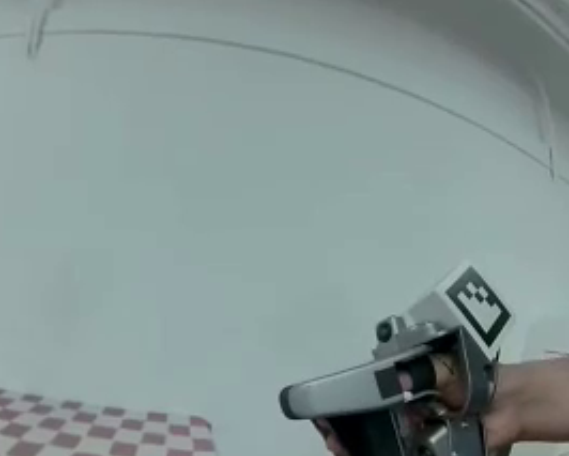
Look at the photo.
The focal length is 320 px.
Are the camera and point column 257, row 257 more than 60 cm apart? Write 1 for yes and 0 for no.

1

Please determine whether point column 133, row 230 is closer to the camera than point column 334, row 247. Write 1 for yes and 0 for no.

1

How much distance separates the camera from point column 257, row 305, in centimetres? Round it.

104 cm.

